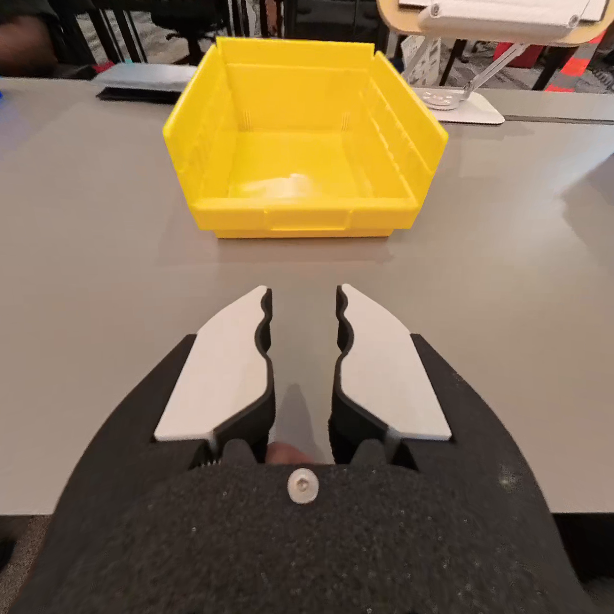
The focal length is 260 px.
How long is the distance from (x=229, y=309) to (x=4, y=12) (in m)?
1.156

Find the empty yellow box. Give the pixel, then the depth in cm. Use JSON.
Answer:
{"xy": [299, 219], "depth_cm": 23.5}

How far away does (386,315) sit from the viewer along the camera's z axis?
0.338 feet

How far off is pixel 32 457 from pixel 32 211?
0.891ft

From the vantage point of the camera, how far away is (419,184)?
0.230 m

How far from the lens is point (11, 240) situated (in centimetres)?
25.7

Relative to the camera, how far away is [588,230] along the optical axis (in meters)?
0.303

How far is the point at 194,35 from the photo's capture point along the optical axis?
213.0 centimetres

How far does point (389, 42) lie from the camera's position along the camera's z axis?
2688 millimetres

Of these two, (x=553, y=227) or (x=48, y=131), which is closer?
(x=553, y=227)

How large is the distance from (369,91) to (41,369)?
1.534ft

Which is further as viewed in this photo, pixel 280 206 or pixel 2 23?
pixel 2 23

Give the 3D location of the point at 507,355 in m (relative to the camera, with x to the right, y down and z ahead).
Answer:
(0.161, 0.039, 0.207)

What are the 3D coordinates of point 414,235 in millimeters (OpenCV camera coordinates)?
(120, -80, 287)

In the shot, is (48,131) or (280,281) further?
(48,131)

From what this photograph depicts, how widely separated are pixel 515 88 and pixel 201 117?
4005 mm

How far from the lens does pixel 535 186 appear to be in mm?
356

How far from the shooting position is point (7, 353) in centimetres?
19.2
